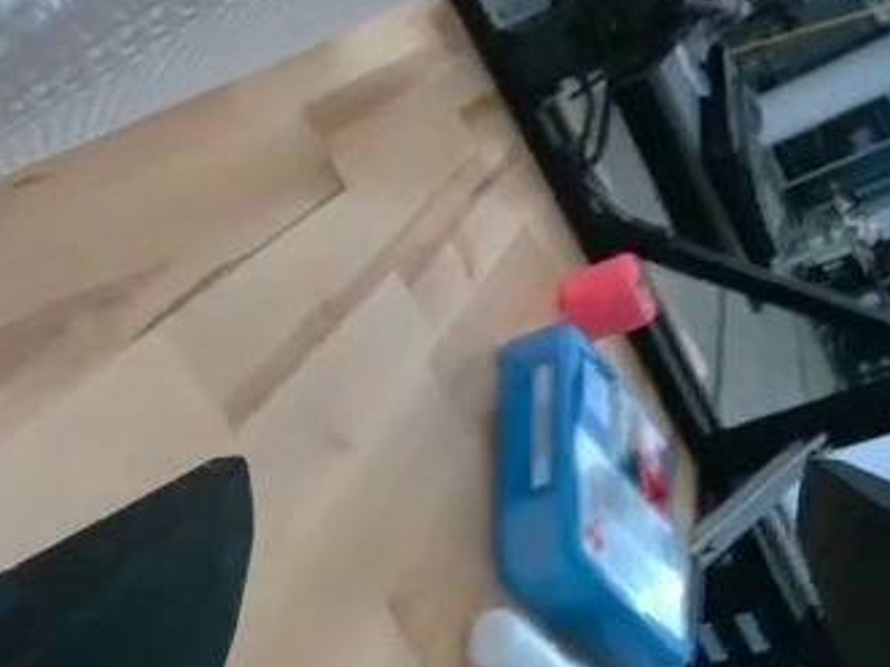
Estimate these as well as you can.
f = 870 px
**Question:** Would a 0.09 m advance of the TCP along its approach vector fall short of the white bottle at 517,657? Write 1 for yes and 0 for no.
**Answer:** 1

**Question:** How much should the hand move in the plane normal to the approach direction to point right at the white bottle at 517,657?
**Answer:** right by 0.017 m / down by 0.198 m

